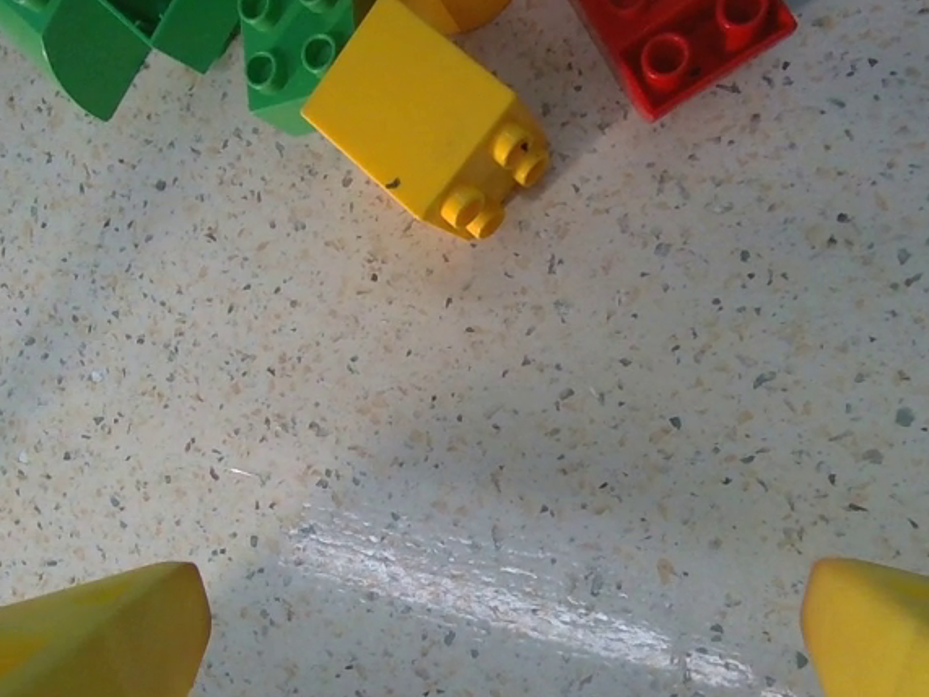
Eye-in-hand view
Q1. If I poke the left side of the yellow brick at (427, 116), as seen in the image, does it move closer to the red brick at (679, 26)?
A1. yes

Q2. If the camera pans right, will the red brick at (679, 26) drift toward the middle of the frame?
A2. yes

